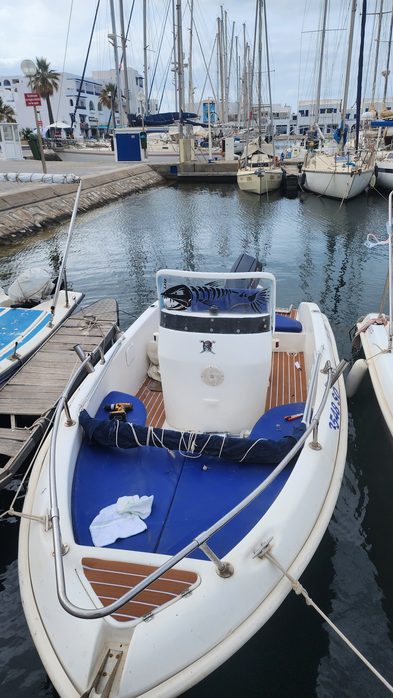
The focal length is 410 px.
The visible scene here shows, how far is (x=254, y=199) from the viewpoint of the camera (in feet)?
77.6

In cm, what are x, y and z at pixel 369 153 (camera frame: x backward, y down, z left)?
(-2219, -1049, -929)

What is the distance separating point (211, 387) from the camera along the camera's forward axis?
12.8 ft

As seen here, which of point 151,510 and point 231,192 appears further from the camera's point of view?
point 231,192

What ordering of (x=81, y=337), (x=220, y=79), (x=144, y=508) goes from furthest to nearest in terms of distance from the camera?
(x=220, y=79) → (x=81, y=337) → (x=144, y=508)

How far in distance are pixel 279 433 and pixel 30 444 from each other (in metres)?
2.68

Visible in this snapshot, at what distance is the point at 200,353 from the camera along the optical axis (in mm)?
3867

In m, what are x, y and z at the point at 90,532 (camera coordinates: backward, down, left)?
(-2.83, 1.26, 0.73)

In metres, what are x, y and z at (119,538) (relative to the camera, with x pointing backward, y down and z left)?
(-2.79, 1.29, 0.52)

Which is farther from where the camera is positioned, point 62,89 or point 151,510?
point 62,89

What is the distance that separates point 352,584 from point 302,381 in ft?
7.61

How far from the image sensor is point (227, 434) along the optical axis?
4.00m

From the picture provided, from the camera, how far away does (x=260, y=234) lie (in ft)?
54.6

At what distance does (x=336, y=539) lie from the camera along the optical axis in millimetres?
3936

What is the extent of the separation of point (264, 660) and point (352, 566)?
3.96 ft

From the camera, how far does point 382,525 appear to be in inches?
161

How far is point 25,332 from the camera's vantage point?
22.2ft

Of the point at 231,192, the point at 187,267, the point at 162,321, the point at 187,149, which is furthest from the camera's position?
the point at 187,149

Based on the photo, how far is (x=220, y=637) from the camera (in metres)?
2.15

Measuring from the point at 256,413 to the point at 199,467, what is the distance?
3.15 feet

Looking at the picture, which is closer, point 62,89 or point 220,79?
point 220,79

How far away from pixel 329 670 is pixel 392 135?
117 ft

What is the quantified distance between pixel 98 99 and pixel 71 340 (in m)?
68.8
